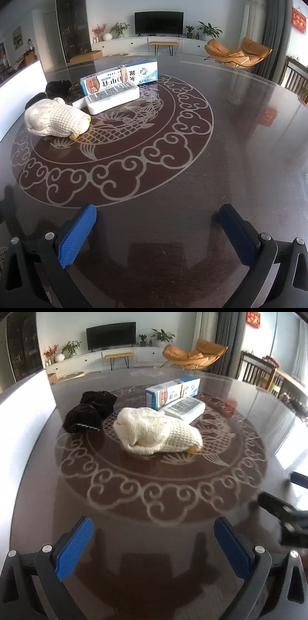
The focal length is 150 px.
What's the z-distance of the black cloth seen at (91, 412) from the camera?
20.4 cm

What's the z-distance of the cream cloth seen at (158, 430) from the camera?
16.4 cm

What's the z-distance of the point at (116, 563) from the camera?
11.5 cm

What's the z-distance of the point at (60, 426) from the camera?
24.6 cm

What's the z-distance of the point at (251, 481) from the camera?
18.2 cm

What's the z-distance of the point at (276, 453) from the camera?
23.1 cm

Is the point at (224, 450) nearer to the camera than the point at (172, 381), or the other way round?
the point at (224, 450)

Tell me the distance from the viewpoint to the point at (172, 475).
18.2 cm

